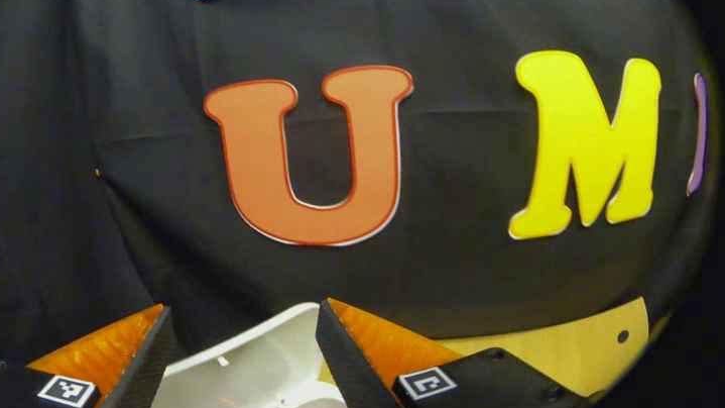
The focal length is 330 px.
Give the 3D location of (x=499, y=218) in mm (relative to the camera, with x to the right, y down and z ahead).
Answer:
(210, 29, 457)

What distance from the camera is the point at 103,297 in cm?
48.4

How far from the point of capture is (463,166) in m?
0.437

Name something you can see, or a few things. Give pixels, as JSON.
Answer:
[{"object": "wooden desktop", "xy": [583, 350]}, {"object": "lid", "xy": [235, 386]}]

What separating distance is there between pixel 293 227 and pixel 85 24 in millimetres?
634

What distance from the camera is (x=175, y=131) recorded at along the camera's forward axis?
44.9 cm

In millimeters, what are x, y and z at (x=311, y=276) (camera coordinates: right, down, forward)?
(-79, 135, 516)

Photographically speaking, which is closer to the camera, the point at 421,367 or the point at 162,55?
the point at 421,367

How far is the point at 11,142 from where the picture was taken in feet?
0.965

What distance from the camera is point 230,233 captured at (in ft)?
1.642

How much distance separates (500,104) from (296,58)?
29.8 cm

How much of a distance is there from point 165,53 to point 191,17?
3.30 inches

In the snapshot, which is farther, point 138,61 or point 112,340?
point 138,61

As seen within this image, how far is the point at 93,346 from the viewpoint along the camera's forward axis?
0.243 ft

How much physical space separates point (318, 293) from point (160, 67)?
517 millimetres

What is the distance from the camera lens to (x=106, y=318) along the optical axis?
488 millimetres

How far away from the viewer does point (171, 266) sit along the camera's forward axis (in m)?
0.556

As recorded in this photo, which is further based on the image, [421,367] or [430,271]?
[430,271]
